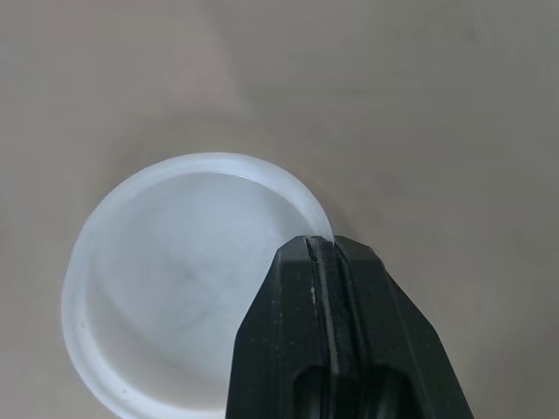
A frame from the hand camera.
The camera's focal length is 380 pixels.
Q1. How far away does the lid @ (x=171, y=291) sit from the point where this was shot?
Options: 15.6 cm | 10.6 cm
A1. 10.6 cm

Q2. Depth of the point at (x=132, y=106) from the viewer?
Options: 11.3 cm | 5.2 cm | 24.8 cm | 2.4 cm
A2. 11.3 cm

Q3. Estimate the distance from the camera to the point at (x=330, y=129).
Options: 28.3 cm | 44.7 cm | 17.9 cm | 11.4 cm
A3. 11.4 cm

Q4. How far does the point at (x=152, y=320) lie from the point of view of this shot?
Options: 16.9 cm | 10.5 cm | 27.4 cm
A4. 10.5 cm

Q5. how far is it the point at (x=132, y=106) to the lid @ (x=171, y=291)
Options: 7.8 cm | 2.8 cm | 5.5 cm | 3.9 cm
A5. 5.5 cm

Q6. What is the true 3D distance from the point at (x=169, y=86) to the point at (x=165, y=296)?
Options: 11.7 cm | 6.1 cm | 22.3 cm | 42.7 cm
A6. 6.1 cm

Q7. How far back from the lens is the point at (x=169, y=86)?
Options: 35.2 cm | 20.0 cm | 6.5 cm | 11.4 cm
A7. 11.4 cm

Q8. what's the real distance the point at (x=152, y=320) to the point at (x=201, y=154)
Options: 8.7 cm | 2.6 cm | 4.8 cm
A8. 4.8 cm

